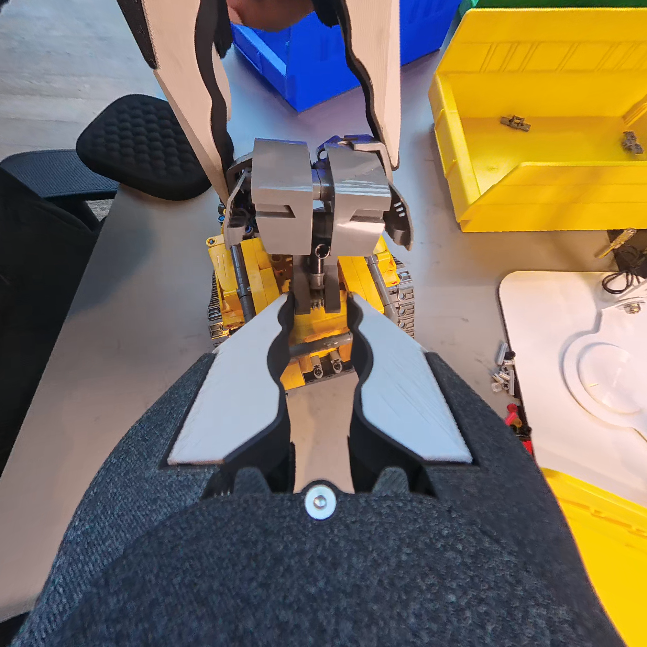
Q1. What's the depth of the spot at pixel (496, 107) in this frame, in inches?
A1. 14.4 inches.

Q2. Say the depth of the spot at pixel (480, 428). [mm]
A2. 69 millimeters.

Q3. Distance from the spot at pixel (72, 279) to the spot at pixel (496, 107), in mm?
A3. 558 millimeters.

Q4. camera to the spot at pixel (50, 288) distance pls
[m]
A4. 0.280 meters.

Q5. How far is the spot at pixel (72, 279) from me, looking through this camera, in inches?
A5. 11.7 inches.

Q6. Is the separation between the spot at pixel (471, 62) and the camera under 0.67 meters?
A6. Yes.

